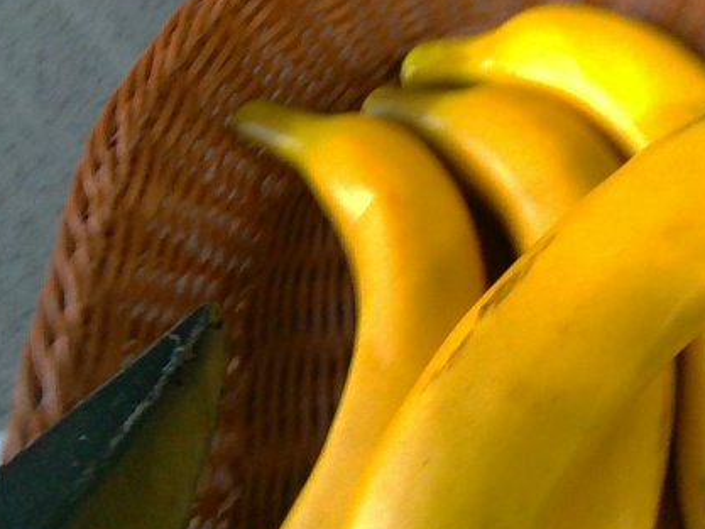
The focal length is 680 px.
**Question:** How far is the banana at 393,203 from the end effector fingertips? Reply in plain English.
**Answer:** Right now, the banana at 393,203 is 0.091 metres from the gripper tips.

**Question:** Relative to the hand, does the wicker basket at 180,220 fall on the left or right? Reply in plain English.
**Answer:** To center on the wicker basket at 180,220, the arm must translate left.

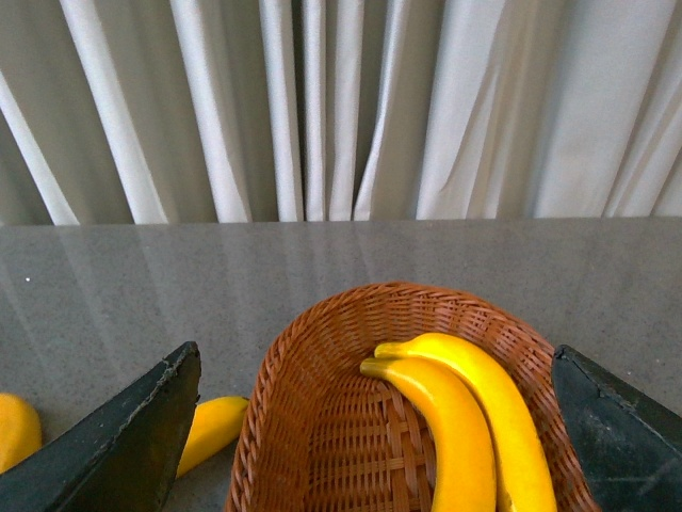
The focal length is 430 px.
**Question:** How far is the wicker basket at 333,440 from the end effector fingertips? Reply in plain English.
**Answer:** Right now, the wicker basket at 333,440 is 0.264 metres from the gripper tips.

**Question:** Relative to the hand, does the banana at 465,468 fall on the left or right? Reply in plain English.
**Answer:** To center on the banana at 465,468, the arm must translate right.

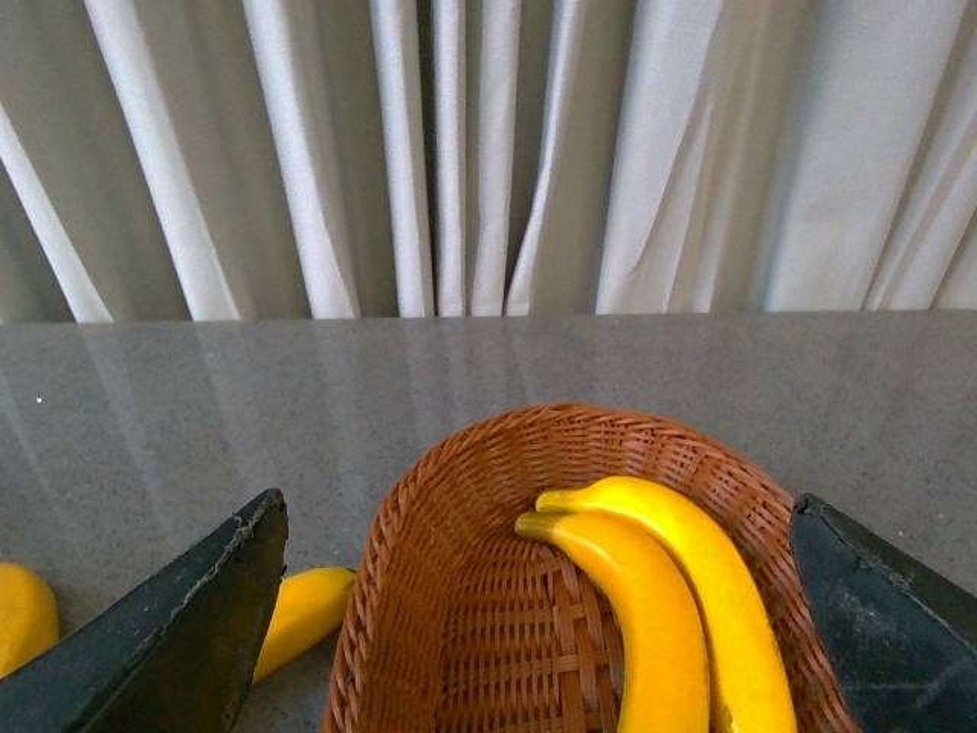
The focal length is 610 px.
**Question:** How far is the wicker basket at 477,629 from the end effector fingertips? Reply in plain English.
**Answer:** Right now, the wicker basket at 477,629 is 0.264 metres from the gripper tips.

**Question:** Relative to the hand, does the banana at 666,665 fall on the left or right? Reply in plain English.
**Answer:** To center on the banana at 666,665, the arm must translate right.

